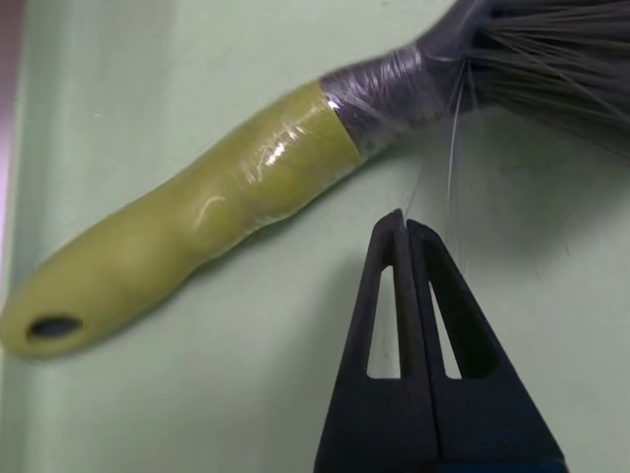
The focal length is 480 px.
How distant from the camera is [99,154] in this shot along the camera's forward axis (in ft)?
0.552

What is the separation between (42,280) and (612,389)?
171 millimetres

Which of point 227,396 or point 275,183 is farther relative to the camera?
point 227,396

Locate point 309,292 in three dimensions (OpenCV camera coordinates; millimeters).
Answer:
(-1, 18, 153)

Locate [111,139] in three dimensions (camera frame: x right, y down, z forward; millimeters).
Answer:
(-67, -32, 168)

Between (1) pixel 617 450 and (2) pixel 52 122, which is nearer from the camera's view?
(1) pixel 617 450

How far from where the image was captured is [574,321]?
0.460 feet

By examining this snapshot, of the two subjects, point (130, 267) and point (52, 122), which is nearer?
point (130, 267)

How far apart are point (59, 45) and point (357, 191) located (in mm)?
112

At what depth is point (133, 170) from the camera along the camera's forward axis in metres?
0.166

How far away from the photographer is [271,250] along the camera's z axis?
15.6cm

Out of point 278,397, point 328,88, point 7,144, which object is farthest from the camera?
point 7,144

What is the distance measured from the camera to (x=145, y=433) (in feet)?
0.519

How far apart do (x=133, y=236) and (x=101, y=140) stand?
5.0 cm

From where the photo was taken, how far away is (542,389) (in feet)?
0.460

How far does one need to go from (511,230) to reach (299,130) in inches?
2.85

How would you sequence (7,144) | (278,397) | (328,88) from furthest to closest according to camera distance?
(7,144)
(278,397)
(328,88)

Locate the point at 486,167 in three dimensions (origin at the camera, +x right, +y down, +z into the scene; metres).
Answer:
(0.054, -0.022, 0.147)

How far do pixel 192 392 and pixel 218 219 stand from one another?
0.061 m

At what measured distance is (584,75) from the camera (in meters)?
0.132

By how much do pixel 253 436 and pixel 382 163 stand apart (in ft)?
0.313

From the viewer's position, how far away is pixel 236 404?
15.4cm

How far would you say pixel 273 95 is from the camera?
6.32 inches
